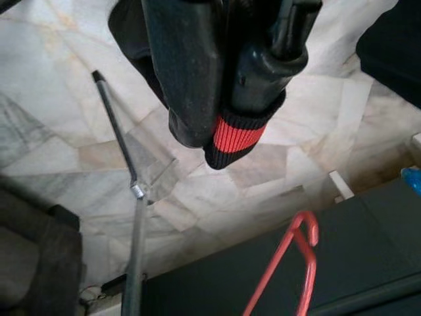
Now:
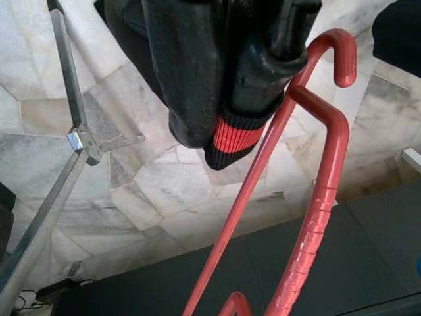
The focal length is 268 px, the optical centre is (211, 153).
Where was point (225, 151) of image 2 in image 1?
on the gripper
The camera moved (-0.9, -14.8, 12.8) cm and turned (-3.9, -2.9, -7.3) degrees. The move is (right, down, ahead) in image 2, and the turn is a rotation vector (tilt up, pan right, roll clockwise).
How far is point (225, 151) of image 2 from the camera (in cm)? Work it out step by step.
In image 1: it moves with the camera, so can't triangulate
Depth ≈ 8.2 cm
